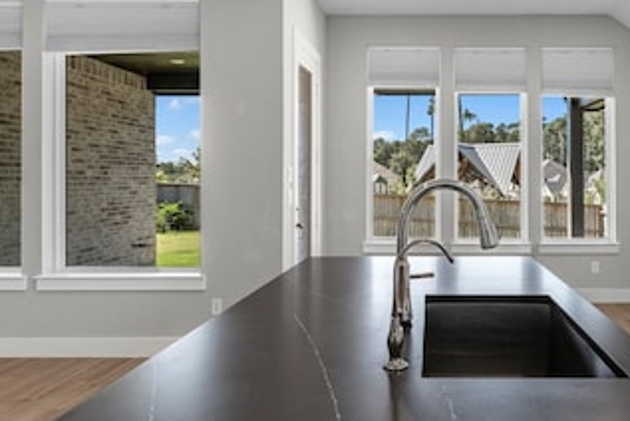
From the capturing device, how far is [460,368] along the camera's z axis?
1.73m

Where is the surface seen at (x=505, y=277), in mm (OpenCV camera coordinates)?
(658, 228, 2039)

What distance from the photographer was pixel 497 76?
17.8 feet

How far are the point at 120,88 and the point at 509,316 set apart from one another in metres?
3.87

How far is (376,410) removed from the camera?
95 cm

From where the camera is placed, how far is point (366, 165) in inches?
224

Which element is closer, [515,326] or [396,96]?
[515,326]

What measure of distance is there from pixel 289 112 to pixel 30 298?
2.13 m

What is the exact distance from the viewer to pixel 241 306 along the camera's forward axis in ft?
5.81

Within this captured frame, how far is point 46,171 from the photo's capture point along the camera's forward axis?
4487 mm

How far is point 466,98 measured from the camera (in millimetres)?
5577

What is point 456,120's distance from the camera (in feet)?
18.2

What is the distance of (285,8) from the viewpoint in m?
4.14

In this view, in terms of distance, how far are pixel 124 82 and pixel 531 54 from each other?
136 inches

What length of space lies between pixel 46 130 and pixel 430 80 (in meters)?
3.09

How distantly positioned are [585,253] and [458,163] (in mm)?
1448

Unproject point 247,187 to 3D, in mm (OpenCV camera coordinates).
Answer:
(-415, -160, 4172)

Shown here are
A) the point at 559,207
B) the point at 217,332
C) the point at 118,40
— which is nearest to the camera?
the point at 217,332

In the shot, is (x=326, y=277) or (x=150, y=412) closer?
(x=150, y=412)

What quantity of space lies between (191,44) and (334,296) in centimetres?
290

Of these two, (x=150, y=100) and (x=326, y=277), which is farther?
(x=150, y=100)

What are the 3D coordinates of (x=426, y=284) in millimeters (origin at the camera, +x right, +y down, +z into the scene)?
(368, 239, 1973)

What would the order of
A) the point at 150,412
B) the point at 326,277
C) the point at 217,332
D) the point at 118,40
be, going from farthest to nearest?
the point at 118,40, the point at 326,277, the point at 217,332, the point at 150,412
